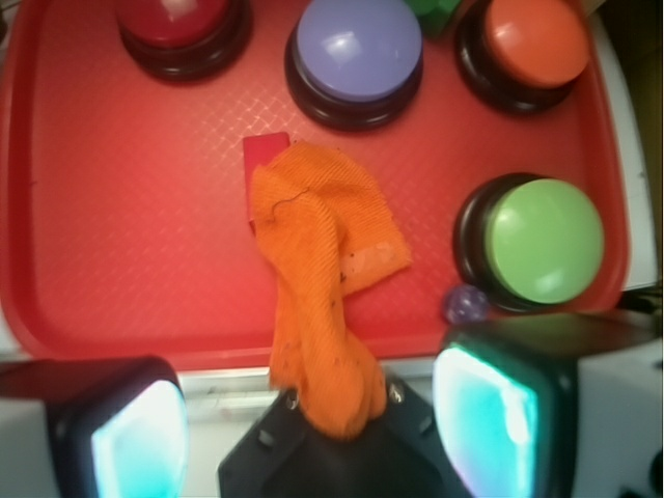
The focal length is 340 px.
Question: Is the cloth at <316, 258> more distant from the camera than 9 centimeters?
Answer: Yes.

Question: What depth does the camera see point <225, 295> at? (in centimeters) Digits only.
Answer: 22.4

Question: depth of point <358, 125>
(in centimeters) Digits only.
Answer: 21.6

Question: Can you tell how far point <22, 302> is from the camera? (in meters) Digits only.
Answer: 0.216

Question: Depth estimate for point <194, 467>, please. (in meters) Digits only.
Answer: 0.223

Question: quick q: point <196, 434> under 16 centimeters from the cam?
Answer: No.

